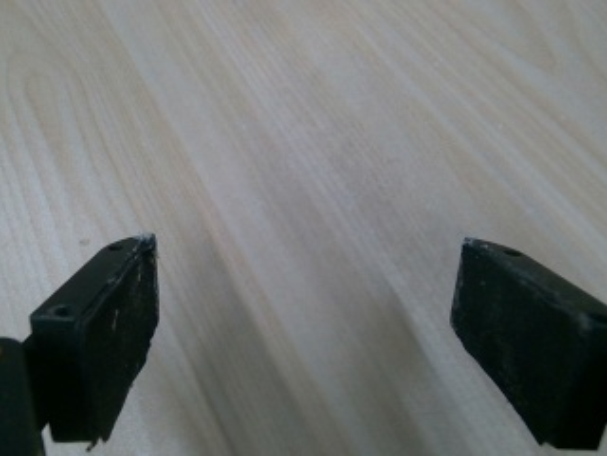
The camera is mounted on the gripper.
depth of the spot at <558, 92> (metres): 0.157
the spot at <475, 247> distance from viewpoint (metres): 0.092
range to the spot at <494, 379> (metres): 0.086
the spot at <67, 251>/the spot at <169, 76> farther from lens: spot at <169, 76>
camera depth of the spot at <90, 132> (metres): 0.139
the spot at <257, 341> observed depth (metres): 0.122
